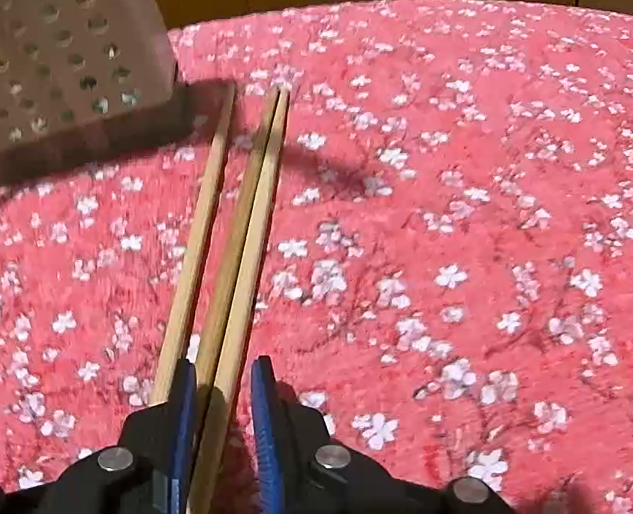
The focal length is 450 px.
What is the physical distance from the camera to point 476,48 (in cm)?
25.1

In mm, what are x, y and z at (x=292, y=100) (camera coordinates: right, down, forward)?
(-11, -82, 227)

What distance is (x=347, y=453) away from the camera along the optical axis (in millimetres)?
80

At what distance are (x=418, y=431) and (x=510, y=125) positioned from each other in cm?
15.4

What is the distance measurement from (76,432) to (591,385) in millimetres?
171

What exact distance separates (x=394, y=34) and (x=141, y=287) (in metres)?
0.22

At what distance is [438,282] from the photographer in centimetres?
15.2

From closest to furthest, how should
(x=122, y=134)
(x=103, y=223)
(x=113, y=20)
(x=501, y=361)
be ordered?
(x=501, y=361) < (x=113, y=20) < (x=103, y=223) < (x=122, y=134)

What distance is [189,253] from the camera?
163 mm

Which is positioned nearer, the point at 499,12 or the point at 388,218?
the point at 388,218

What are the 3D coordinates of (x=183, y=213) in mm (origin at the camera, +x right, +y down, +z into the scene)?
(-56, -19, 183)

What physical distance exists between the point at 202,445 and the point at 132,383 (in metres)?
0.03

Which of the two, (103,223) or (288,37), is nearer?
(103,223)

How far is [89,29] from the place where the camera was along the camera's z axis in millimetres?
159

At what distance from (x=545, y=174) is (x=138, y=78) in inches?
7.50

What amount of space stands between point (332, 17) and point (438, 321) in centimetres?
23.8

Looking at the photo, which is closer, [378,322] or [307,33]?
[378,322]

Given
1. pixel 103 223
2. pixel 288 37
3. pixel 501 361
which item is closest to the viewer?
pixel 501 361

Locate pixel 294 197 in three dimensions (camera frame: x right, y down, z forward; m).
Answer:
(-0.009, -0.024, 0.183)

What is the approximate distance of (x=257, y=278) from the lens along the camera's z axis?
0.16m

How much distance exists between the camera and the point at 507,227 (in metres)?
0.16

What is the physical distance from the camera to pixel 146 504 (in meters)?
0.06

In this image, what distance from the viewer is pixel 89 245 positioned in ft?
0.58
